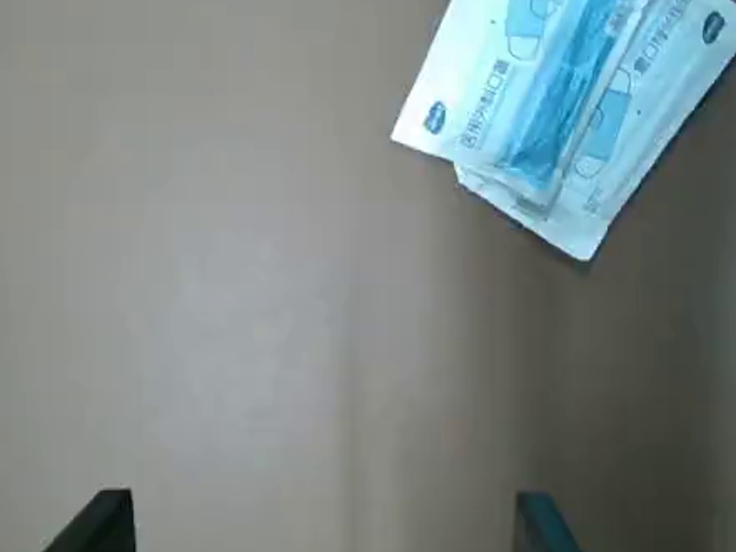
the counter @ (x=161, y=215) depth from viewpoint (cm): 57.7
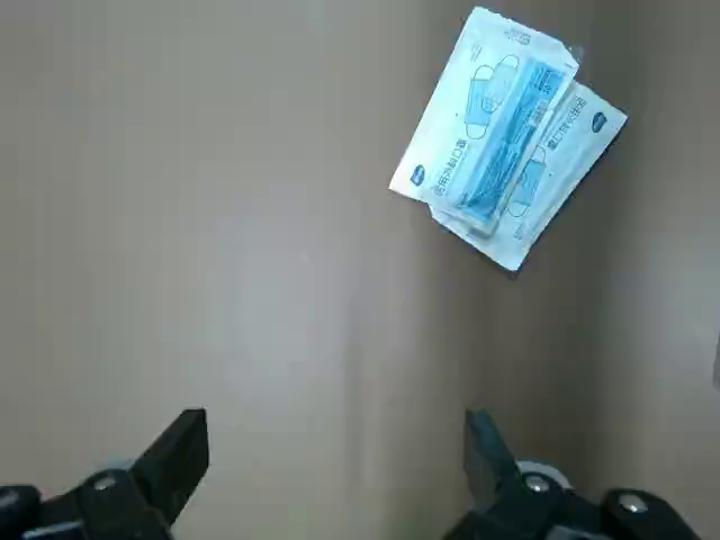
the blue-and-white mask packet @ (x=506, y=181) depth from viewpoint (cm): 55.4
